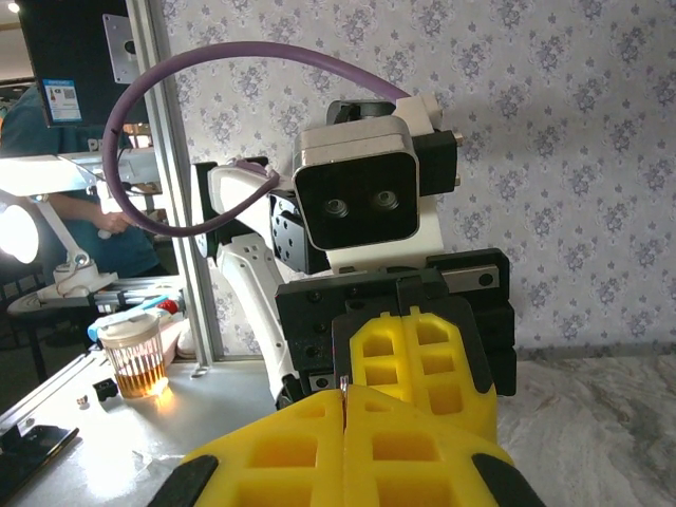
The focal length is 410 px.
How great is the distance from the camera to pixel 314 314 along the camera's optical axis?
0.18m

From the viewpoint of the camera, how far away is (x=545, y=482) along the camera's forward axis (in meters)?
0.45

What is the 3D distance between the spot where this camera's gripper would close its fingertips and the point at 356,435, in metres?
0.02

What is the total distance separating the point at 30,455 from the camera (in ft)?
1.82

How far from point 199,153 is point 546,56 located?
0.57m

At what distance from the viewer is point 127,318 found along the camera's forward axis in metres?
0.66

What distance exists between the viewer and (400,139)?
133 millimetres

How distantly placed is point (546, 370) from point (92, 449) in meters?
0.69

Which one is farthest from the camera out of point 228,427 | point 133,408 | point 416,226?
point 133,408

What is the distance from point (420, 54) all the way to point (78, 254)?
1037 millimetres

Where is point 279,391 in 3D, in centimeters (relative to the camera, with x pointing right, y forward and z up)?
(-6.2, 42.2, -14.1)

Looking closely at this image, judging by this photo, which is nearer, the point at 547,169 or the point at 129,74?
the point at 547,169

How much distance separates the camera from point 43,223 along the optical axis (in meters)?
1.07

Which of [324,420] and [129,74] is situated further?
[129,74]

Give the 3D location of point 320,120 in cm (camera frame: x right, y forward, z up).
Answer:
(-3.1, 66.9, 21.6)

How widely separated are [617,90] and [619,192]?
158 millimetres

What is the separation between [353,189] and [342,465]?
9.5 cm

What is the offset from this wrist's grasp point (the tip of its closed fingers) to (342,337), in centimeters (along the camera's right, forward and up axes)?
(0.0, 5.6, 0.5)

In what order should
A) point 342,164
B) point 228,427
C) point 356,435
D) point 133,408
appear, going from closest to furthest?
point 356,435
point 342,164
point 228,427
point 133,408

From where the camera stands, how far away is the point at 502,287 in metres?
0.18

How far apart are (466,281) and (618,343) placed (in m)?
0.72

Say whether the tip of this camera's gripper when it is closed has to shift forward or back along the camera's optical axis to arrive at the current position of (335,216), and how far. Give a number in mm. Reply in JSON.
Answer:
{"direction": "forward", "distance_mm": 55}

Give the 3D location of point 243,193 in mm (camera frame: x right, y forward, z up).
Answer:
(-96, 413, 60)

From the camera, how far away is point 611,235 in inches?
26.81

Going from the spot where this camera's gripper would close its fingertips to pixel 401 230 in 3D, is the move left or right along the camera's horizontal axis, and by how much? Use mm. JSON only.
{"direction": "right", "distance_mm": 22}

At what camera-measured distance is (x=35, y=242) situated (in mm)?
962

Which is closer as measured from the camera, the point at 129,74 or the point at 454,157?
the point at 454,157
